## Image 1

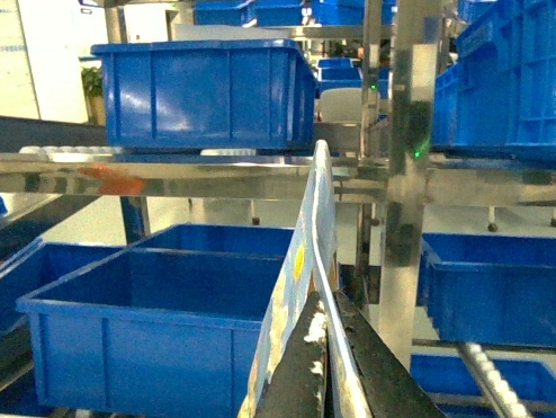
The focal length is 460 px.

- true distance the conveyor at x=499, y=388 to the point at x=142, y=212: 100.3 cm
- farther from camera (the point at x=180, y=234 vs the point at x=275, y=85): The point at x=180, y=234
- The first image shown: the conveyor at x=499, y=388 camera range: 77.7 cm
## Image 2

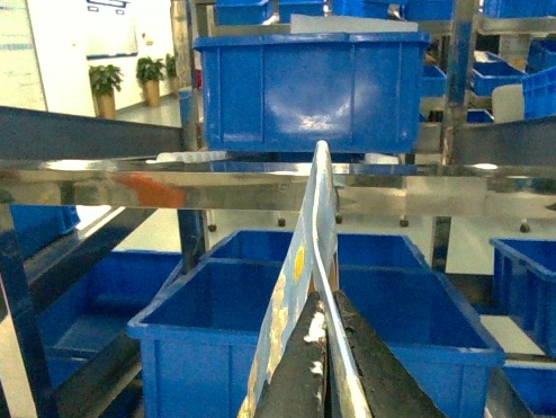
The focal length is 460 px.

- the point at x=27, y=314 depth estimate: 54.4 cm
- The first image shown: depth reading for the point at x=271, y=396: 6.9 cm
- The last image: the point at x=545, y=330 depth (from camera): 90.1 cm
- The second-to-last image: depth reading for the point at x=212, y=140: 76.5 cm
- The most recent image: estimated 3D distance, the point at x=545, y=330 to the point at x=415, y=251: 29.9 cm
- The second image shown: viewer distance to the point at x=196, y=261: 127.5 cm
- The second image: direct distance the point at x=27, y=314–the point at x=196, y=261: 73.5 cm
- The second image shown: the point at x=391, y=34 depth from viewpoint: 64.5 cm
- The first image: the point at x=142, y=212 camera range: 133.5 cm
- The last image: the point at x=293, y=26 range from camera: 68.2 cm
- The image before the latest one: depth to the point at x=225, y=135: 76.0 cm
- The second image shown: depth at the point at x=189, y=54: 109.1 cm
